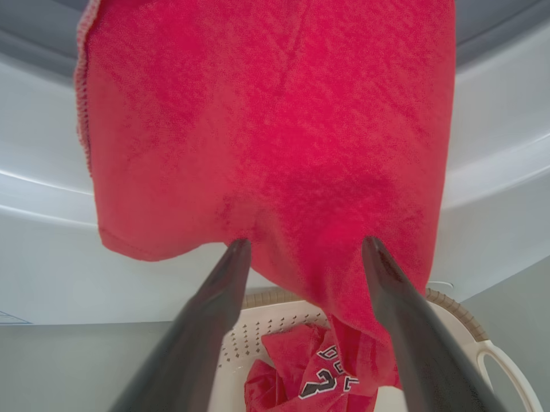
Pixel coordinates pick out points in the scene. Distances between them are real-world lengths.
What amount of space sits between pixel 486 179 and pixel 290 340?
0.731 ft

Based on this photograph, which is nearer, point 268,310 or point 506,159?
point 506,159

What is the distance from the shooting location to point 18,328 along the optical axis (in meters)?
0.356

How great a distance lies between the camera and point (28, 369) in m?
0.333

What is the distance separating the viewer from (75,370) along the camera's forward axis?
0.335m

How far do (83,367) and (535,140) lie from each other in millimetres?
465

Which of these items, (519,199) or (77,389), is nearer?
(519,199)

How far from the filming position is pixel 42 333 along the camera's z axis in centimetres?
35.4

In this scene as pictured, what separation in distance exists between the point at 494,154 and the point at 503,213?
4.8 cm

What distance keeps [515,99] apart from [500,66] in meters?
0.022

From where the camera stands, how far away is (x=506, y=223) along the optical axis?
0.168m

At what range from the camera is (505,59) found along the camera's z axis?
0.097 metres

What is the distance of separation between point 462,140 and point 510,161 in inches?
1.24

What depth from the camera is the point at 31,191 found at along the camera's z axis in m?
0.154

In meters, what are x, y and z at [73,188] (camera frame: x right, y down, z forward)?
(-0.107, -0.009, 0.157)

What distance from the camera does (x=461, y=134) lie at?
127 mm

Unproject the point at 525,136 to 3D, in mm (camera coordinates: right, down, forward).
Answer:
(125, -35, 124)

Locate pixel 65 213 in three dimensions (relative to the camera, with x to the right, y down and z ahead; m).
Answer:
(-0.117, 0.004, 0.166)

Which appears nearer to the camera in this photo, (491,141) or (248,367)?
(491,141)

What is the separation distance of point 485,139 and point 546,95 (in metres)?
0.030

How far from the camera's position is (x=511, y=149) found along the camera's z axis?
13.0cm
